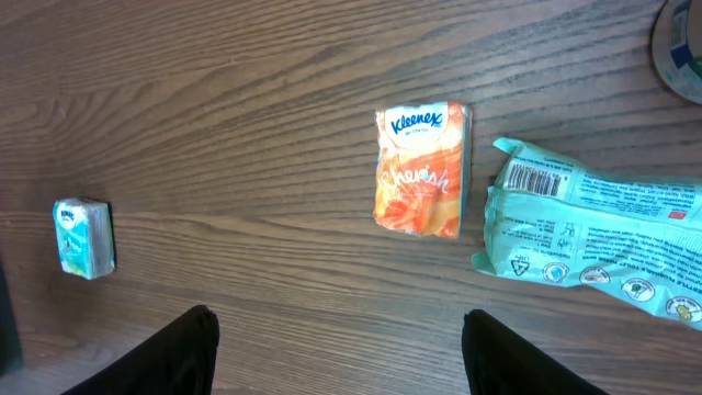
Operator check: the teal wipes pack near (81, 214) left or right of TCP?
left
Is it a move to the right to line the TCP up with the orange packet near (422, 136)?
yes
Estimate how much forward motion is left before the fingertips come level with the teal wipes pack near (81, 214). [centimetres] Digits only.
22.8
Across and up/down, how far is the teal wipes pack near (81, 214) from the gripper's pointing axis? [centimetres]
25.8 to the left, 8.6 down
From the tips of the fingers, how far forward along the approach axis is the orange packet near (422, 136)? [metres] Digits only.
0.120
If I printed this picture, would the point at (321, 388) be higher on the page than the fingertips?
no
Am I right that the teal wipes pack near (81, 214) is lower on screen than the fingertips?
no
